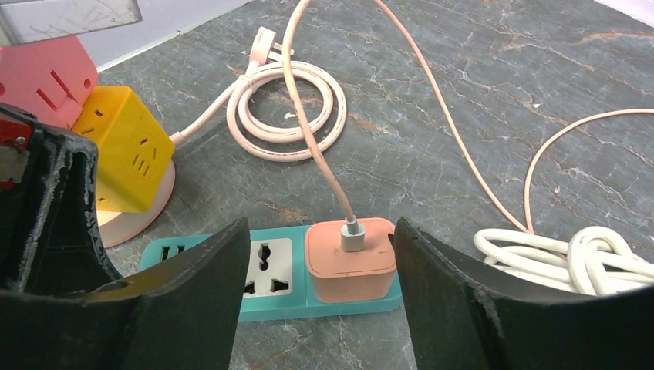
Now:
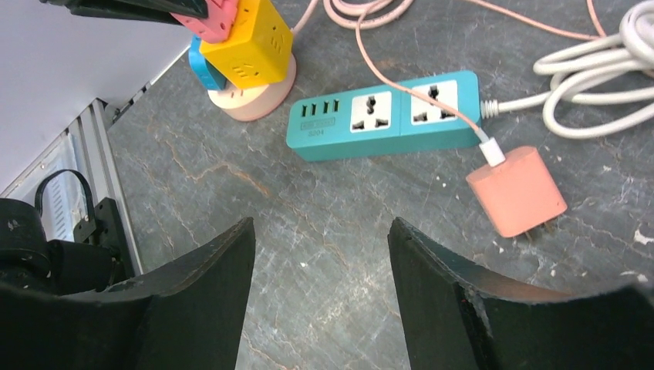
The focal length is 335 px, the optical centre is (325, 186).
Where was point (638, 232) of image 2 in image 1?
out of view
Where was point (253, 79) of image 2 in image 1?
[99, 203]
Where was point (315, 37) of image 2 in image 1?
[208, 148]
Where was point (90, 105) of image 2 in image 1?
out of view
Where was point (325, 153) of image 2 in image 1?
hidden
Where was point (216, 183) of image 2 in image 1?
out of view
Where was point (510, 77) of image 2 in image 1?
hidden
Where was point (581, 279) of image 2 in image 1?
out of view
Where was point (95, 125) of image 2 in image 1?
out of view
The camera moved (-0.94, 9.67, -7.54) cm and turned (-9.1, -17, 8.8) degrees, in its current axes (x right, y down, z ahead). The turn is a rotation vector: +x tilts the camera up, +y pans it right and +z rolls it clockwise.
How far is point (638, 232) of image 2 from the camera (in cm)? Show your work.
In image 1: out of view, so can't triangulate
Estimated depth ≈ 19.7 cm
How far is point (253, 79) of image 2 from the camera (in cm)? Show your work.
In image 1: (99, 203)
Lens distortion: small
With the camera's turn undone = (99, 203) rotated by (9.1, 17, -8.8) degrees = (223, 174)
Disparity in y = 174 − 79 = 95 px
Pixels from centre = 174 − 186 = -12 px
Depth = (focal length × move down − pixels from centre × move ahead) ÷ disparity = (335 × 9.67 − (-12) × (-7.54)) ÷ 95 = (3239.45 − 90.48) ÷ 95 = 3148.97 ÷ 95 = 33.1 cm
